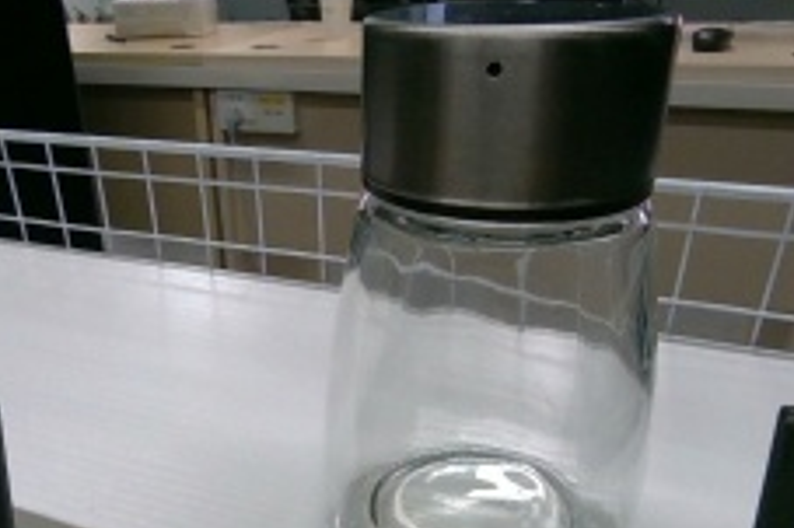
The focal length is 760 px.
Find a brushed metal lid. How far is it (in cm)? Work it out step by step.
Pixel: (515, 85)
Edges: (365, 110), (662, 110)
Span in the image = 662 − 365 = 297 px
Actual span ≈ 4.5 cm
Distance = focal length × actual span / span in the image = 760 × 4.5 / 297 = 11.5 cm
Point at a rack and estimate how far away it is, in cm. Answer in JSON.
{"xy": [229, 215], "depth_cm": 174.8}
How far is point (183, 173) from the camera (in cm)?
170.8
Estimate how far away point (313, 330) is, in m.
0.261
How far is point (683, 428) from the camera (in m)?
0.203
